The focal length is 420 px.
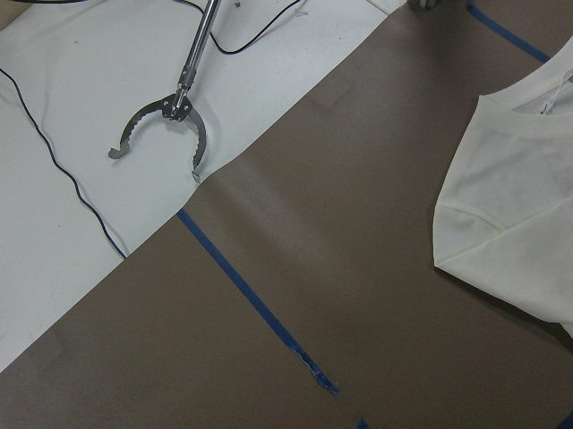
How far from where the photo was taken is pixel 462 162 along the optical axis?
1.392 ft

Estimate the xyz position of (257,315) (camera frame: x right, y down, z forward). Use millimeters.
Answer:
(-30, 100, 423)

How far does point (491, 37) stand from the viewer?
18.05 inches

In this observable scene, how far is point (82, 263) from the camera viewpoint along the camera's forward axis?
59.8 centimetres

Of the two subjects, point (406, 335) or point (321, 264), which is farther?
point (321, 264)

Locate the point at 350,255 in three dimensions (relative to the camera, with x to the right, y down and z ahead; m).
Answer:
(0.064, 0.039, 0.421)

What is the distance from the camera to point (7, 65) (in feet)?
2.450

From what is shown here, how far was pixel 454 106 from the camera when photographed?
1.457ft

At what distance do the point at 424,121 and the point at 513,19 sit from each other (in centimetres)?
15.7

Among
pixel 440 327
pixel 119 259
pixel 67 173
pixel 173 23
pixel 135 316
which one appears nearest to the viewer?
pixel 440 327

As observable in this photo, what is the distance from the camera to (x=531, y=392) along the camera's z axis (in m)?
0.355

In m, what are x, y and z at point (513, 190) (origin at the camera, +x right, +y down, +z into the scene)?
(0.221, -0.026, 0.406)

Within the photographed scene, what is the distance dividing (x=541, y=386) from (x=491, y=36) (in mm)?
361

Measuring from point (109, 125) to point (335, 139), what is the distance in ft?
1.298

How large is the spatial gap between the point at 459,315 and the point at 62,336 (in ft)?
1.368

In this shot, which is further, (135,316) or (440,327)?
(135,316)

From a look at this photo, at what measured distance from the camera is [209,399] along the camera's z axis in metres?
0.409

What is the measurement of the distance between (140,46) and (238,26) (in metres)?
0.173

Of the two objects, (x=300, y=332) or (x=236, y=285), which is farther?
(x=236, y=285)

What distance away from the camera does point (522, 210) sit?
0.400 meters

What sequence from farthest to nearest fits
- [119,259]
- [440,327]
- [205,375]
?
[119,259] > [205,375] > [440,327]

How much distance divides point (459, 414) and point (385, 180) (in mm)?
228

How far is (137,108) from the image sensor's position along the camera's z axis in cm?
66.0
